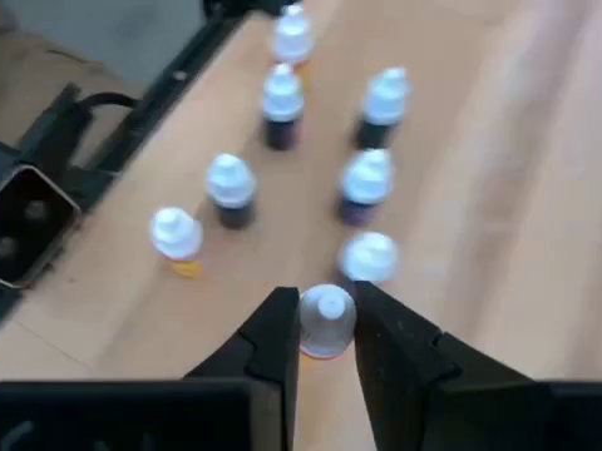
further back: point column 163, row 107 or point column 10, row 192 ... point column 163, row 107
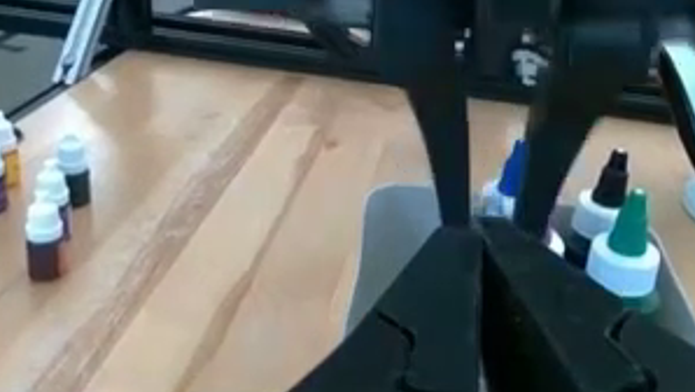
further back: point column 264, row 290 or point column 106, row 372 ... point column 264, row 290
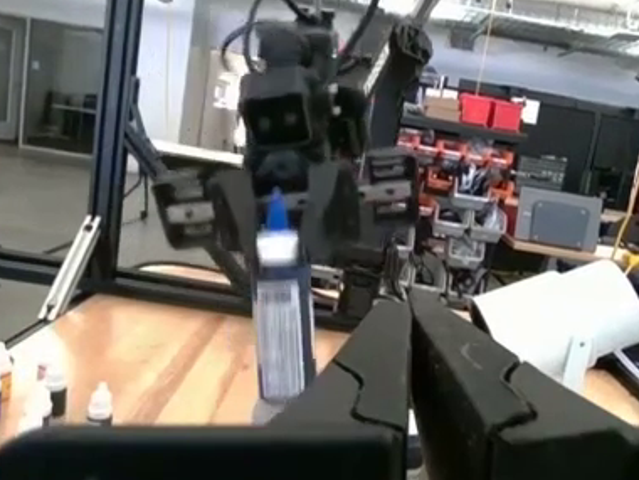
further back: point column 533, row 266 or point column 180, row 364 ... point column 533, row 266
